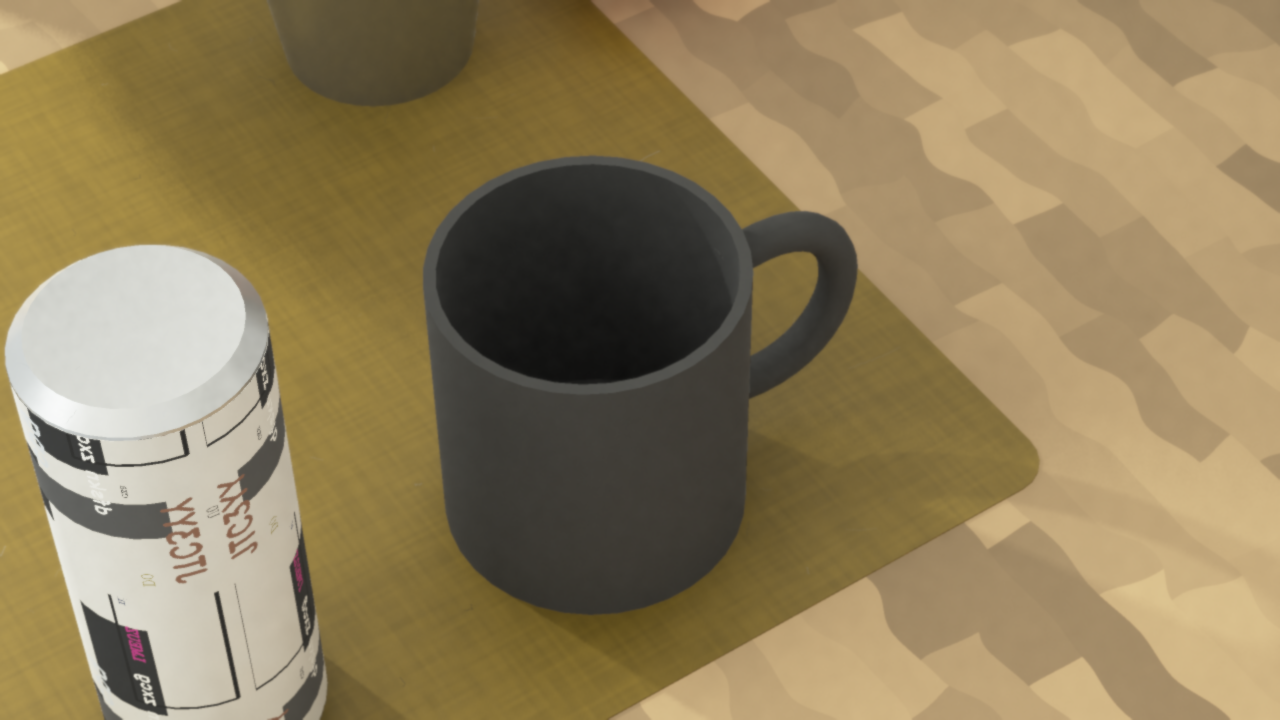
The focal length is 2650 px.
The distance from the mug at pixel (x=599, y=313) to the surface at (x=276, y=473) is 14.2 cm.
The picture puts the surface at (x=265, y=382) at a depth of 53.9 cm.
The can at pixel (x=170, y=486) lies at roughly 53.3 cm from the camera.
Measured from the camera, the mug at pixel (x=599, y=313) is 67.9 cm away.
Looking through the camera, the surface at (x=276, y=473) is about 55.8 cm away.
